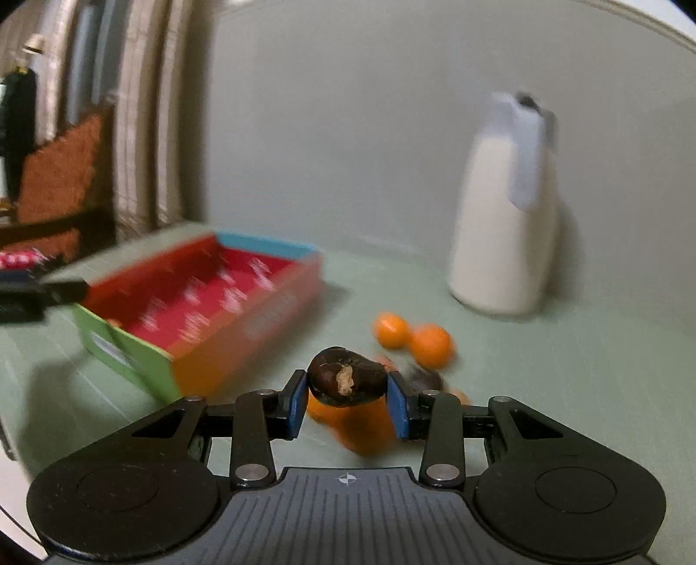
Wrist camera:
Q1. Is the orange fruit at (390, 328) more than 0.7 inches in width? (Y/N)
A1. Y

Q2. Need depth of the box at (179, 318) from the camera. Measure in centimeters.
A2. 31.9 centimeters

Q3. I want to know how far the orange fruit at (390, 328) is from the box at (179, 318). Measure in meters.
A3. 0.220 meters

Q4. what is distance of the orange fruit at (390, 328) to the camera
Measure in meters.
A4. 0.295 meters

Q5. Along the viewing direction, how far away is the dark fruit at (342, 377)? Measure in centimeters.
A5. 12.4 centimeters

